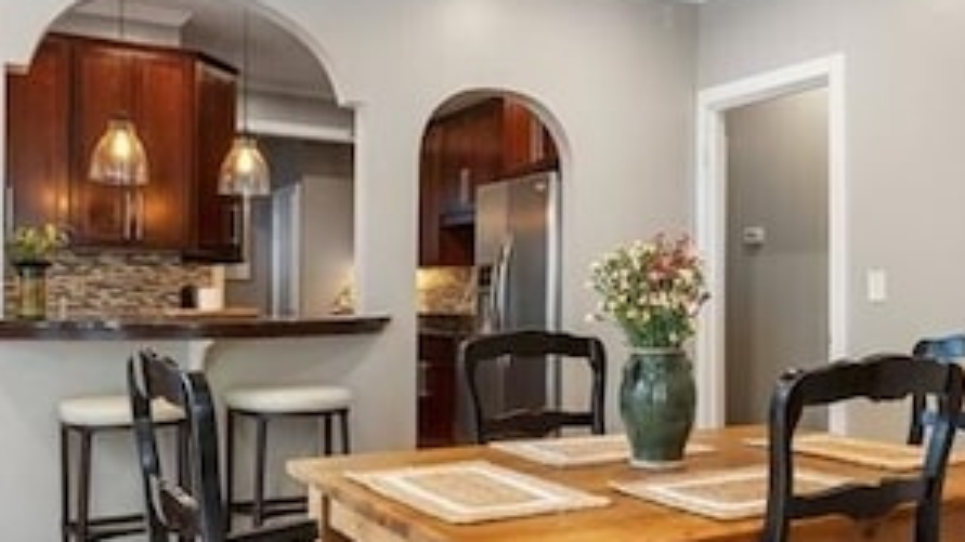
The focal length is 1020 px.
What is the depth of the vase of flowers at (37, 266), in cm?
367.2
